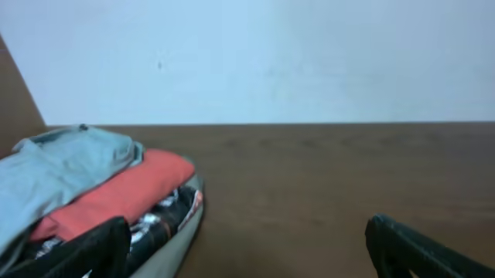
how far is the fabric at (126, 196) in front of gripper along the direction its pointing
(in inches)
Roughly 7.8 inches ahead of the tips.

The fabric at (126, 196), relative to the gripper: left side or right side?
Left.

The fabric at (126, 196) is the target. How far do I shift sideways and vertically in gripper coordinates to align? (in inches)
Move the gripper 6.6 inches left and 5.8 inches down.

